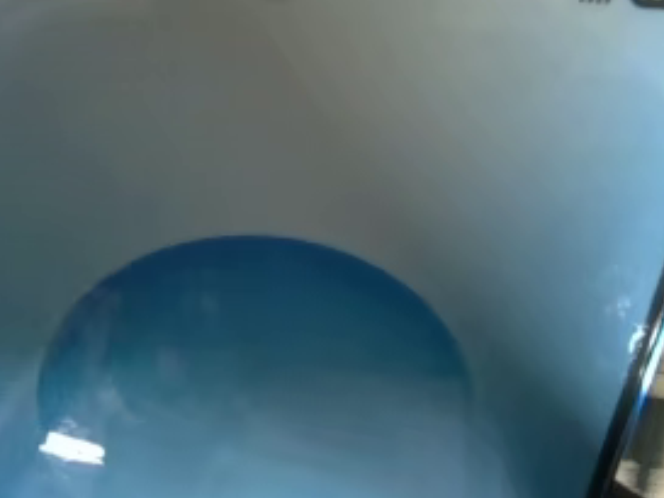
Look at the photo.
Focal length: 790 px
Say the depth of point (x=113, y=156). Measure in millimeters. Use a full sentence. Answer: The camera is separated from point (x=113, y=156) by 65 mm.
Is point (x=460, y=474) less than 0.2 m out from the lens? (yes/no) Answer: Yes
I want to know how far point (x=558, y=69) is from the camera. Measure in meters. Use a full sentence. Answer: The distance from the camera to point (x=558, y=69) is 0.063 m.
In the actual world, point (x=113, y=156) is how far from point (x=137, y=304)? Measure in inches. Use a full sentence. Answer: The distance separating point (x=113, y=156) and point (x=137, y=304) is roughly 0.6 in.
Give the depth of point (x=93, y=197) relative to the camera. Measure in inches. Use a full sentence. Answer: Point (x=93, y=197) lies at roughly 2.6 in from the camera.
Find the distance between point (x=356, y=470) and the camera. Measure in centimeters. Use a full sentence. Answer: In camera coordinates, point (x=356, y=470) has a depth of 8.2 cm.
